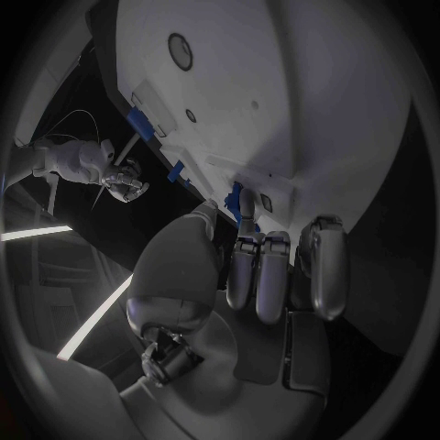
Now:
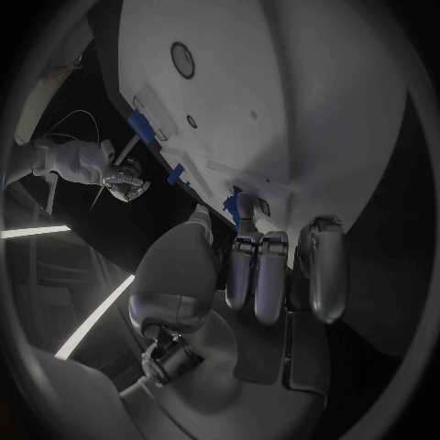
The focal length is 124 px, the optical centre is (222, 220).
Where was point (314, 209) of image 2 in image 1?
[319, 204]
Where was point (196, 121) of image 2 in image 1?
[195, 115]
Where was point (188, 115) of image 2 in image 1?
[187, 110]
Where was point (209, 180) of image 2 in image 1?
[210, 176]
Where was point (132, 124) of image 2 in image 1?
[131, 121]
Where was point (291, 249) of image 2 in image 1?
[292, 248]
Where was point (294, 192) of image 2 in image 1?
[298, 187]
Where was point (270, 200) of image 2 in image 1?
[273, 195]
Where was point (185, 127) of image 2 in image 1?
[184, 122]
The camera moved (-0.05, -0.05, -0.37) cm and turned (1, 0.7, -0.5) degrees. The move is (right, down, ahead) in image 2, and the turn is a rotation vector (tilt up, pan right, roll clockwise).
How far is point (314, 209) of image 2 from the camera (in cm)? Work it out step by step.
Match in image 1: (319, 204)
Lens distortion: too large to triangulate
Depth by eye ~ 8.1 cm
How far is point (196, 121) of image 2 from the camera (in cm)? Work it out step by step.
Match in image 1: (195, 115)
Lens distortion: too large to triangulate
Depth by eye ~ 9.5 cm
